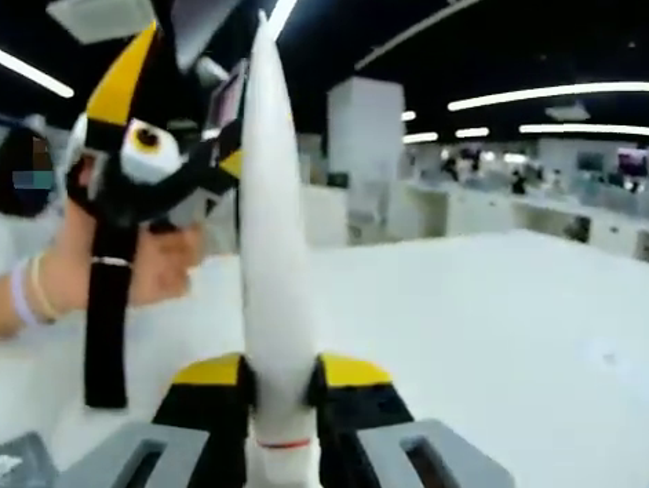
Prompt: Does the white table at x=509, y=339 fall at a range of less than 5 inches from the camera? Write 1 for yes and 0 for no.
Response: 0

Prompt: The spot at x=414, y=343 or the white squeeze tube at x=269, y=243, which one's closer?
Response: the white squeeze tube at x=269, y=243

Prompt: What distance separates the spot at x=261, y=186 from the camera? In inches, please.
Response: around 4 inches

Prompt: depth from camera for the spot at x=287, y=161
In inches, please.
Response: around 4 inches

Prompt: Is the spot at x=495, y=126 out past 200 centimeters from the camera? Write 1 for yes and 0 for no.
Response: 1

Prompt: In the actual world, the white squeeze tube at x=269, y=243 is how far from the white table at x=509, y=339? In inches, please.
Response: around 10 inches

